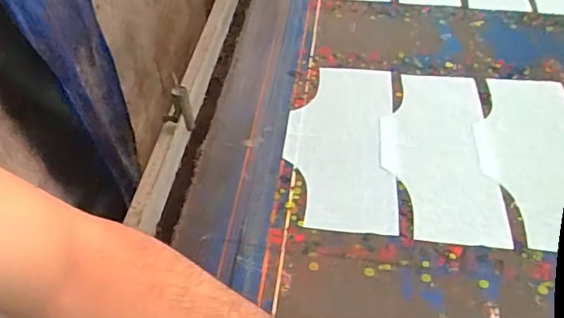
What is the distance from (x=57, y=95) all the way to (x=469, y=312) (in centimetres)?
82.6

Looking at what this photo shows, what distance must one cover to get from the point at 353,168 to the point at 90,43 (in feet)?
2.641

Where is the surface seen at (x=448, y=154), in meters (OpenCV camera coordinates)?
(0.211, -0.006, 0.661)

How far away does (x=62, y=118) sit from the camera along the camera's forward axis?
3.479ft

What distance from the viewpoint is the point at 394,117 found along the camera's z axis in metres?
0.716

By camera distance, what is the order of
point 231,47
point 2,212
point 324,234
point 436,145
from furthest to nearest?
point 231,47 → point 436,145 → point 324,234 → point 2,212

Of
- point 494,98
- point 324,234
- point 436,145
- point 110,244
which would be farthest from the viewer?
point 494,98

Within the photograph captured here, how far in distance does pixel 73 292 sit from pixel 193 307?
83 millimetres

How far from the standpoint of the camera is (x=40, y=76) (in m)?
0.960

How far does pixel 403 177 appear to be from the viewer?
0.632 metres

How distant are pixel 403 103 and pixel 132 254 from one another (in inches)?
18.98

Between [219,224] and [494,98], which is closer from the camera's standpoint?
[219,224]

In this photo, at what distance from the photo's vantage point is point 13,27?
2.894 ft

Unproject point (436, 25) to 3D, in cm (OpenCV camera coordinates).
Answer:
(26.6, -22.9, 89.7)

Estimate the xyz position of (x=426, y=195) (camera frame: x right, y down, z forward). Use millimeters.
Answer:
(171, 43, 620)

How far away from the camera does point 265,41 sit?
821 millimetres

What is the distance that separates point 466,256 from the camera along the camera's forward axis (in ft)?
1.833

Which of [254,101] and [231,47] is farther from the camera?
[231,47]

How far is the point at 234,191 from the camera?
0.625 metres

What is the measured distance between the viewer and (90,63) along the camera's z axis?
122.5 centimetres

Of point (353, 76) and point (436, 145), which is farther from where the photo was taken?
point (353, 76)

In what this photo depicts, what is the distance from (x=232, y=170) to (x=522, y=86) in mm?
457

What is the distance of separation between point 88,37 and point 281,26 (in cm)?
54.5
